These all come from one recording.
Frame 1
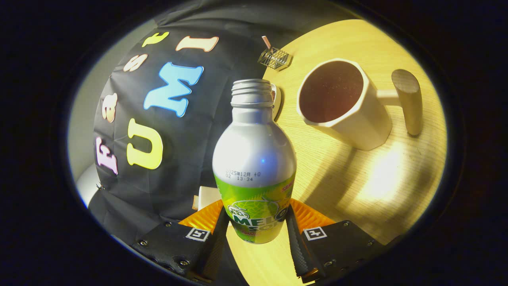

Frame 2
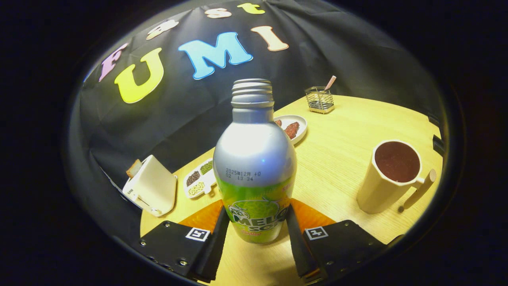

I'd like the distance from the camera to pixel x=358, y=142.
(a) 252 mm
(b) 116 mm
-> a
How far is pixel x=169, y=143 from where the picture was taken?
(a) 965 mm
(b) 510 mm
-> b
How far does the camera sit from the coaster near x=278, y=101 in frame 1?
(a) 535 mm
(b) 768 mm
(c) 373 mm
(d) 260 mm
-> c
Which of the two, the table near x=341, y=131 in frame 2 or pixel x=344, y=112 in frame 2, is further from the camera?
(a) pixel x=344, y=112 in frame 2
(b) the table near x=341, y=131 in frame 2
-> a
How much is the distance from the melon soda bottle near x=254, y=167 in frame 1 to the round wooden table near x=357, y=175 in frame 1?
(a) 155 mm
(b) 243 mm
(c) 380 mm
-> a
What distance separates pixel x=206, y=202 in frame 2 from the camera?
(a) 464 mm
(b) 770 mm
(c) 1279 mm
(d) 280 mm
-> d
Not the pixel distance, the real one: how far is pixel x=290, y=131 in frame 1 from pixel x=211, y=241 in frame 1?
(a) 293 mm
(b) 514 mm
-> a
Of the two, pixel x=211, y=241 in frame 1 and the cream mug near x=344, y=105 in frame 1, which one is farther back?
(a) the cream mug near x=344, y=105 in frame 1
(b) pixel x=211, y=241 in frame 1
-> a
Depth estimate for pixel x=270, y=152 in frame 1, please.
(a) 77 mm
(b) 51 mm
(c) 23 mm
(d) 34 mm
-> a
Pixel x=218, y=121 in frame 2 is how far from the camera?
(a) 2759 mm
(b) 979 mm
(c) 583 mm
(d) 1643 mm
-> c
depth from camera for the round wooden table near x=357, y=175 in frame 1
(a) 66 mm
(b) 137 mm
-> b
